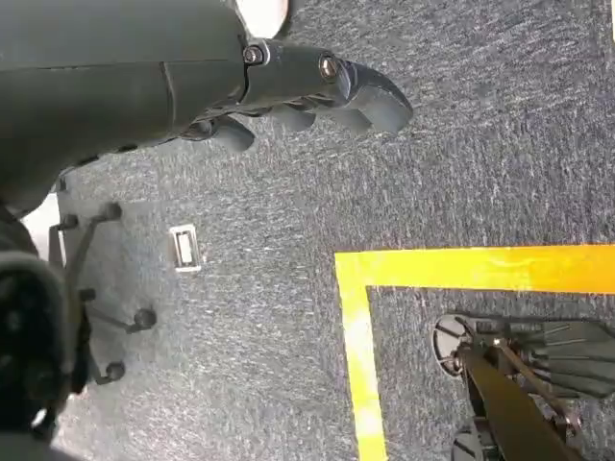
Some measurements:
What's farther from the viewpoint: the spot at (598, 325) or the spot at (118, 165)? spot at (118, 165)
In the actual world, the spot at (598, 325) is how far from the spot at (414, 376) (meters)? 0.211
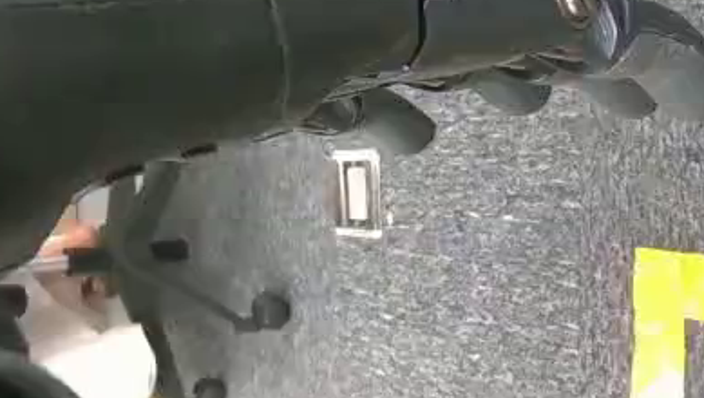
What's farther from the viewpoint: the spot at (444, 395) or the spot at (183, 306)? spot at (183, 306)
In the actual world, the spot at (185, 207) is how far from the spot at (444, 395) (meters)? 0.515
